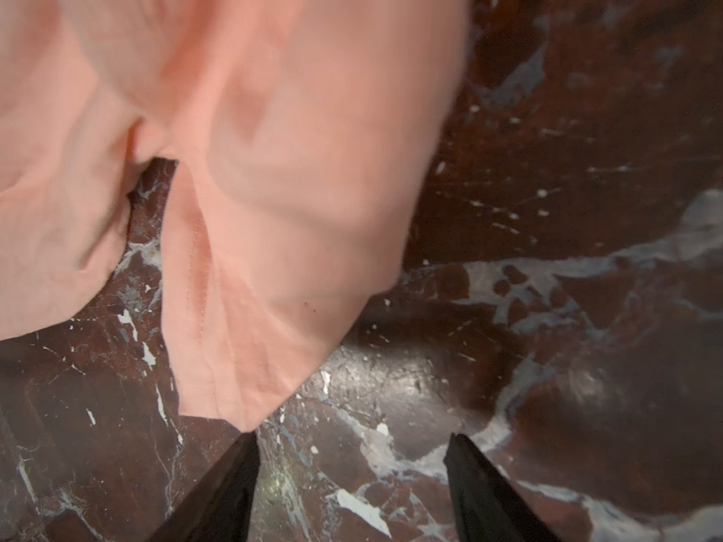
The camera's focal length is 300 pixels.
which of the surface at <170, 449> and the surface at <420, 304> does the camera see from farther away
the surface at <170, 449>
How far back from the lens is the surface at <265, 63>, in millimeters? Roughly is fine.
91 mm
How far does the surface at <698, 448> lie from the point of view of this shot, in millimeters? Roughly is fine.
91 mm
how far the surface at <484, 61> from the surface at <170, 449>
Report lengths in millimeters. Roughly is fine.
228 mm
